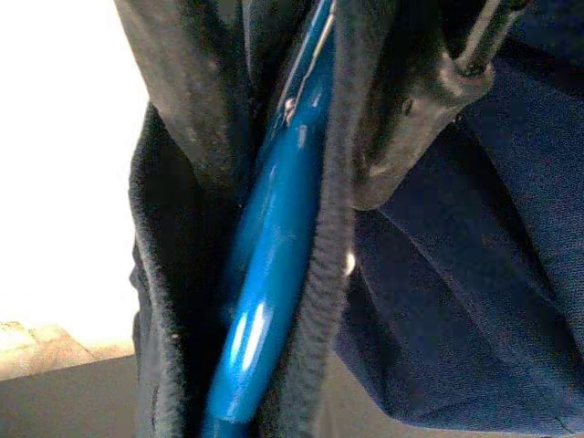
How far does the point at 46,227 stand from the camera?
86.0cm

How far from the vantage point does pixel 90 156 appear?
0.786 metres

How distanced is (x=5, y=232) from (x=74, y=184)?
22.3cm

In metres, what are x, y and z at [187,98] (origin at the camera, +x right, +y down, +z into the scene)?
(-0.016, -0.019, 0.055)

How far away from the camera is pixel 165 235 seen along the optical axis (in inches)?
2.57

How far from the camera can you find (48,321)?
39.55 inches

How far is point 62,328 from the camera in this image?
1.021 meters

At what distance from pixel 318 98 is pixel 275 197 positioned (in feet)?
0.060

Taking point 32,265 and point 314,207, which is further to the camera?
point 32,265

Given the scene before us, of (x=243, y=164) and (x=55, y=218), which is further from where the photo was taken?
(x=55, y=218)

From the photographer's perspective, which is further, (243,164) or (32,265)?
(32,265)

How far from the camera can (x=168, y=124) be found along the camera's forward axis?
60mm

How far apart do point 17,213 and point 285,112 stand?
100.0cm

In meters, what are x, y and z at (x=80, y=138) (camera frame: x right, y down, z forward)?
(-0.451, -0.180, 0.764)

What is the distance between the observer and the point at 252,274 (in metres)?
0.060

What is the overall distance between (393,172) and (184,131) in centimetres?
3.8

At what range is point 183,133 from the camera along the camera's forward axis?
61 millimetres

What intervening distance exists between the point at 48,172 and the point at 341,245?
92.7cm

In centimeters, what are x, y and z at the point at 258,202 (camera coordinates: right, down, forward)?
(-0.6, -0.4, 6.3)

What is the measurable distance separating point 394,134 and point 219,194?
35mm

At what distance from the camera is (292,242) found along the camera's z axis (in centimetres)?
5.9
